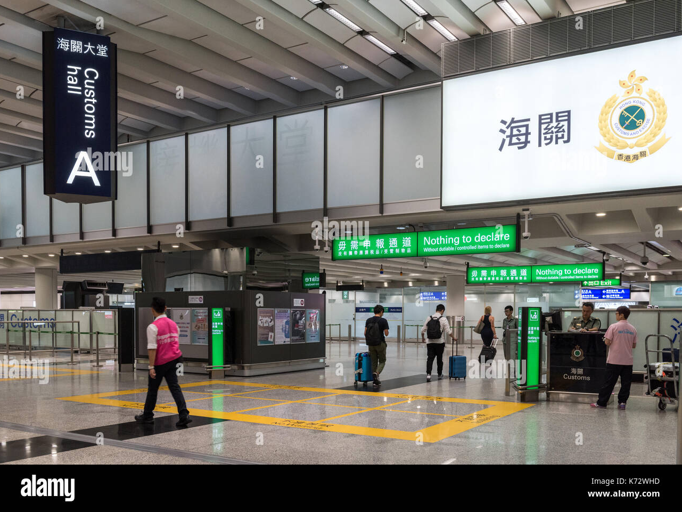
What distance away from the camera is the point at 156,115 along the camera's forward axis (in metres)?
15.9

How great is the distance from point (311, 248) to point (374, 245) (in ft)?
13.9

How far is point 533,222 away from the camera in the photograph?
1655 centimetres

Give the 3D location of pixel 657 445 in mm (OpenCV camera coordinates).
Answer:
(3774, 2262, 7341)

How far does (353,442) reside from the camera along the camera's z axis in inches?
290

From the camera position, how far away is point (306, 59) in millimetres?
12976

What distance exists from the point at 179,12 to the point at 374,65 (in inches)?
185

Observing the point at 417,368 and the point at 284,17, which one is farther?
the point at 417,368

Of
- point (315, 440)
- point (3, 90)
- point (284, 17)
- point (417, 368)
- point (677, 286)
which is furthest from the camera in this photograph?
point (677, 286)

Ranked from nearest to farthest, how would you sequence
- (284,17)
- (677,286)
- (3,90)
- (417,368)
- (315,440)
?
(315,440), (284,17), (3,90), (417,368), (677,286)

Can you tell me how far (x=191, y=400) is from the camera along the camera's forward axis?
1107 cm

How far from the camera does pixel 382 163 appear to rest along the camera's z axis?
1374cm

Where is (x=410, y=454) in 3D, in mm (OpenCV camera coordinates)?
(759, 2173, 6743)

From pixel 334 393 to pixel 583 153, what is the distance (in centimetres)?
663

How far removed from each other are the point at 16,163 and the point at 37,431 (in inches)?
577

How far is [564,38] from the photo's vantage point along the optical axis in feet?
37.6

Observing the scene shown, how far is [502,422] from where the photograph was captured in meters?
8.89

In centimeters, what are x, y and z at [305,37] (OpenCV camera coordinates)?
(-63, -388, 1090)

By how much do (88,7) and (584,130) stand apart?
9.00 metres

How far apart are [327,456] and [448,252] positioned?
710cm

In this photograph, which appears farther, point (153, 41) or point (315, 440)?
point (153, 41)

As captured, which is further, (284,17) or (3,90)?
(3,90)
